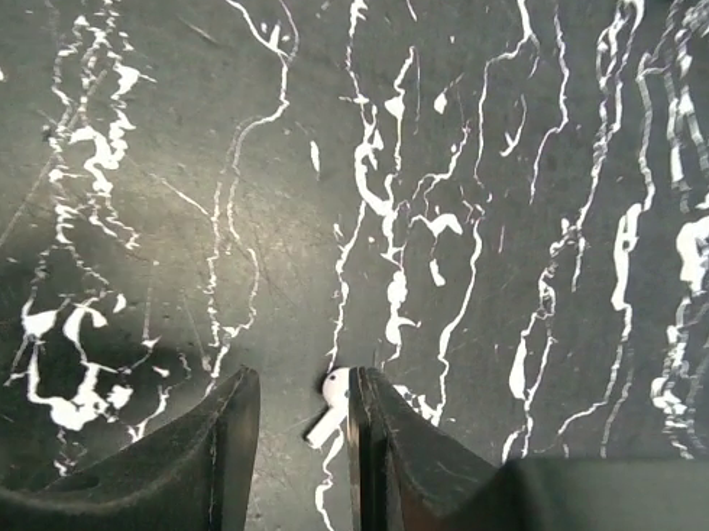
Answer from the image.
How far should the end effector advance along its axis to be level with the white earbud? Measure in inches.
About 1.5 in.

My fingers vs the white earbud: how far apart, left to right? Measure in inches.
Right: 0.4 in.

